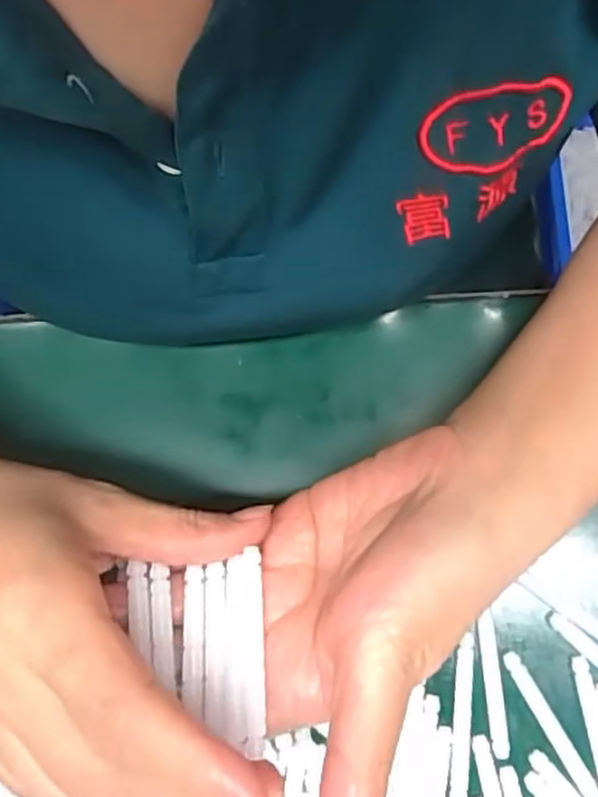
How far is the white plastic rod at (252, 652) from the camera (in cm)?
21.4
